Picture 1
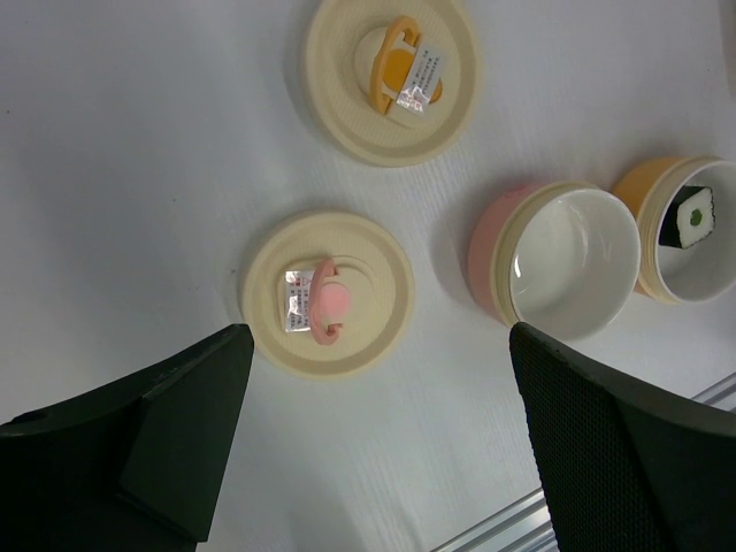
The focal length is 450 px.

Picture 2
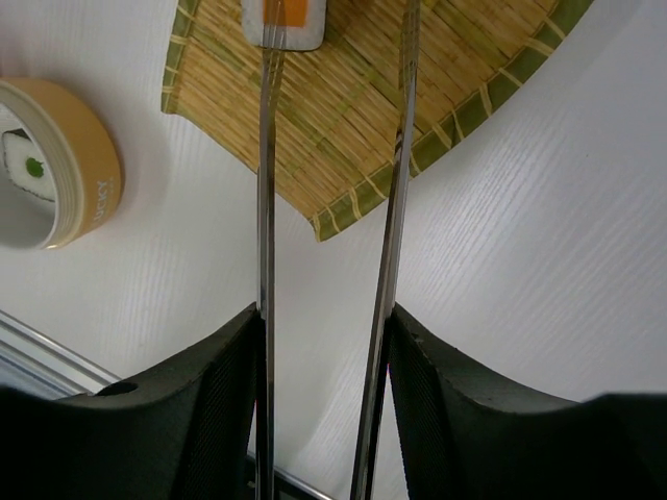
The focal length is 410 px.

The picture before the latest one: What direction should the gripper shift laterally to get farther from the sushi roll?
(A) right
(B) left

(B)

